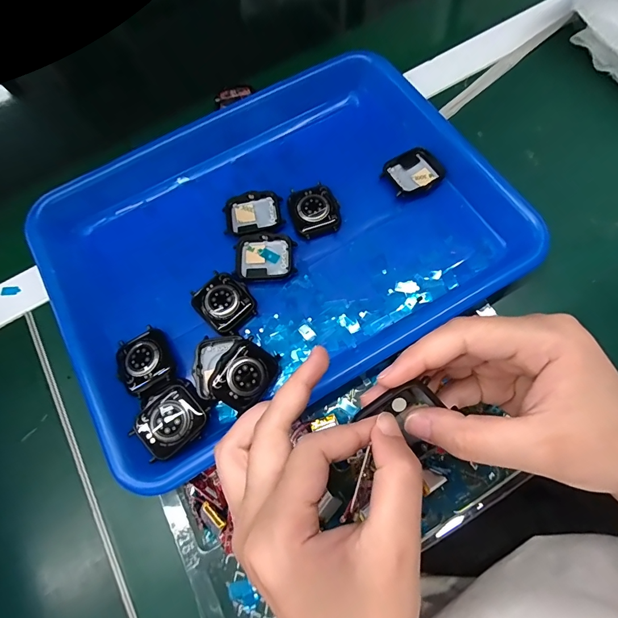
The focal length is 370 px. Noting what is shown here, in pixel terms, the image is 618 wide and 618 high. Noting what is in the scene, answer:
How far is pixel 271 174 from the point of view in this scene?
0.32 metres

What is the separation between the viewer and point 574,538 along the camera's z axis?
0.26m

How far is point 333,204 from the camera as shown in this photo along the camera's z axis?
29.5 cm

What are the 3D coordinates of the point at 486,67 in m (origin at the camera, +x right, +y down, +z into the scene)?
(0.176, -0.239, 0.370)

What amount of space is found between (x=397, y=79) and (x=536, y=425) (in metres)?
0.30

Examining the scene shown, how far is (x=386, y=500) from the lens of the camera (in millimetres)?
147

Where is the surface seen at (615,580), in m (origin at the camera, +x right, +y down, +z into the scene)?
(0.178, 0.157, 0.217)

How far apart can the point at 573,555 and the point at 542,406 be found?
0.16 meters

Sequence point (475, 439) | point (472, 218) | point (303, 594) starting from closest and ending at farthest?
point (303, 594), point (475, 439), point (472, 218)

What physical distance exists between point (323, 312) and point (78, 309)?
174mm

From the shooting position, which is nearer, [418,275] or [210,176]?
[418,275]

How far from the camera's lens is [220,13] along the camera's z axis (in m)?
0.98

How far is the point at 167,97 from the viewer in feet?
3.49

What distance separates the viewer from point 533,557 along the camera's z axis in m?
0.25

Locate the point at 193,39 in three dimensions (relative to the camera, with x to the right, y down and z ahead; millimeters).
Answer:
(-311, -728, 1010)

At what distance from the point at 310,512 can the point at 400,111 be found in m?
0.31

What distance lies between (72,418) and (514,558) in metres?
0.33

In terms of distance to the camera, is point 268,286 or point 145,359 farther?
point 268,286

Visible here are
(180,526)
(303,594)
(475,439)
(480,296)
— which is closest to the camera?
(303,594)

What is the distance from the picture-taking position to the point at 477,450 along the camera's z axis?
156 millimetres

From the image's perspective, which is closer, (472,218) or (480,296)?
(480,296)

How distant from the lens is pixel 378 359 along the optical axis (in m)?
0.26

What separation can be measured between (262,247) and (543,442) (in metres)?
0.22
